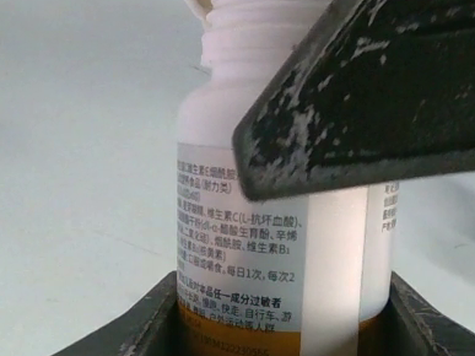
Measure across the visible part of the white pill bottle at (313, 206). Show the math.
True size ≈ 4.4 cm
Edge pixels: (178, 208), (394, 205)
Apparent size = √((394 - 178)² + (208 - 205)²) = 216 px
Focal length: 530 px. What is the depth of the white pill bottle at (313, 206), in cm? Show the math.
Distance = focal length · true size / apparent size = 530 · 4.4 / 216 = 10.8 cm
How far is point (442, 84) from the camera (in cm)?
7.9
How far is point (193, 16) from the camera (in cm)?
57.6
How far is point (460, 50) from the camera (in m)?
0.078
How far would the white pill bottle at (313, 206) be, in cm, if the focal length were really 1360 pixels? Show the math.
Distance = focal length · true size / apparent size = 1360 · 4.4 / 216 = 27.7 cm
